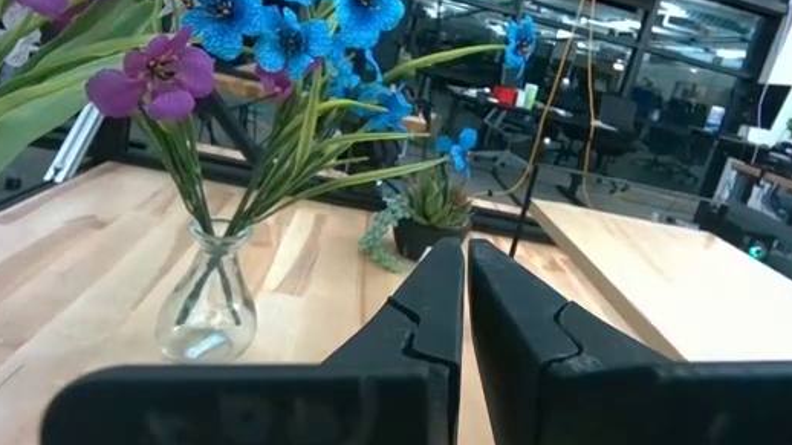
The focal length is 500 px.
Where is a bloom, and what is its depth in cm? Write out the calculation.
Pixel: (164, 78)
Edges: (109, 115), (204, 54)
Size in the image = sqrt((204 - 109)**2 + (115 - 54)**2) = 113 px
Physical size ~ 3.7 cm
Distance from the camera = focal length * physical size / size in the image = 500 * 3.7 / 113 = 16.4 cm
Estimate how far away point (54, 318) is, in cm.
37.1
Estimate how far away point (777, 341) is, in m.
0.282
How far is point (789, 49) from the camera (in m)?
4.125
